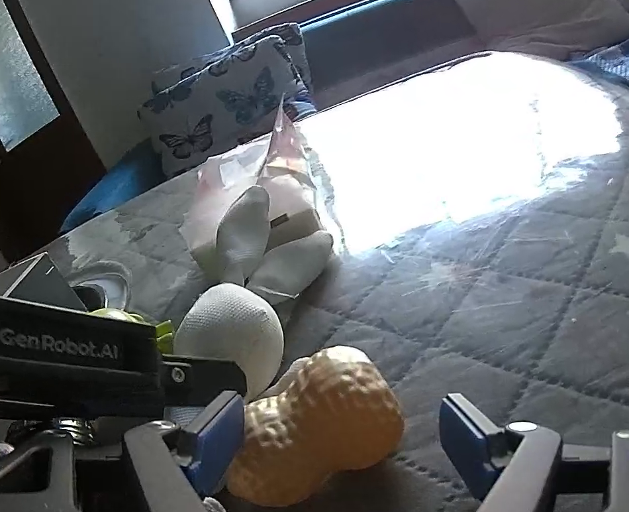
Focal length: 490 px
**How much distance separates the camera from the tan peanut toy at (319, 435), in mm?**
151

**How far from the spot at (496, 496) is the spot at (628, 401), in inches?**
4.3

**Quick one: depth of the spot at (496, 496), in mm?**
67

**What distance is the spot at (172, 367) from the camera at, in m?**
0.154

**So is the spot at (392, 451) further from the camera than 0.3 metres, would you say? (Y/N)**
N

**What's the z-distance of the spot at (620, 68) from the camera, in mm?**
1173

